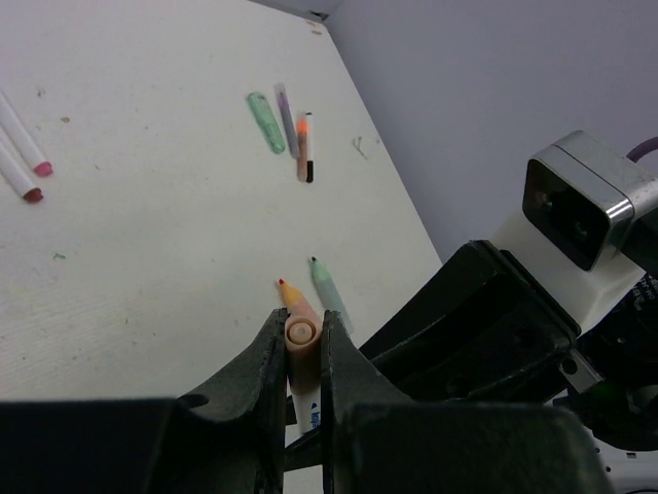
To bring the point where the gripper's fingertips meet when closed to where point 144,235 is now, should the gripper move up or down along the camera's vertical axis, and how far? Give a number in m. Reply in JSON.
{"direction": "up", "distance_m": 0.038}

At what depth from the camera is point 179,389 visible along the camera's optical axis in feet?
1.075

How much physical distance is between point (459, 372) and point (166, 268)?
0.282 meters

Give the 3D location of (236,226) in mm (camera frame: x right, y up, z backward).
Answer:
(-106, 25, -432)

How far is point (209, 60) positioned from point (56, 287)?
0.339 metres

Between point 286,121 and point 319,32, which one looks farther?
point 319,32

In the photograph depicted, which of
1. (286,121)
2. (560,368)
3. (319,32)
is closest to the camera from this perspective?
(560,368)

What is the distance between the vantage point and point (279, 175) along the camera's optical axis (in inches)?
20.13

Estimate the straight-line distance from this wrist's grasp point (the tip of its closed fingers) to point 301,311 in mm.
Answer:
296

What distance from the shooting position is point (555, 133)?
64.0cm

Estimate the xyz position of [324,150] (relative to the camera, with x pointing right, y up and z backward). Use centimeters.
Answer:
(-1.7, 14.9, -60.4)

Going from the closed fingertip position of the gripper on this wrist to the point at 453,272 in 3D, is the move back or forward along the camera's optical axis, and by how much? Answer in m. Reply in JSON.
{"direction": "forward", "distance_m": 0.028}

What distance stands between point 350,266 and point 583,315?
395 millimetres

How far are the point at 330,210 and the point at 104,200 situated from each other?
0.292 metres

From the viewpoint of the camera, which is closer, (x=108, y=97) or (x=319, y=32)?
(x=108, y=97)

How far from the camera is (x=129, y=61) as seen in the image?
410 millimetres

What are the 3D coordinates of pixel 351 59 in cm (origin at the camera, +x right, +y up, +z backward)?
(3.2, 38.8, -81.1)

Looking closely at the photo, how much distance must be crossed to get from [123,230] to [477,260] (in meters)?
0.298

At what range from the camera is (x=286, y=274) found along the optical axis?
45.9cm

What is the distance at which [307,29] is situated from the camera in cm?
70.9

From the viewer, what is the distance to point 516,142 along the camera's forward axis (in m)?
0.675

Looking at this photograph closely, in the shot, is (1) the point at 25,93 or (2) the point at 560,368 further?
(1) the point at 25,93

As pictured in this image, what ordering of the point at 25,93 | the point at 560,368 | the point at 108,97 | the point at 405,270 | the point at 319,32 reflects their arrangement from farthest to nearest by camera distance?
the point at 319,32
the point at 405,270
the point at 108,97
the point at 25,93
the point at 560,368

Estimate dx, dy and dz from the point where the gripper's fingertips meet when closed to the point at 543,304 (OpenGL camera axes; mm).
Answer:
(92, 3, -13)

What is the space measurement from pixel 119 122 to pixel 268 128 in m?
0.189

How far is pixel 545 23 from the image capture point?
0.614 metres

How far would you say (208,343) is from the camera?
1.183 ft
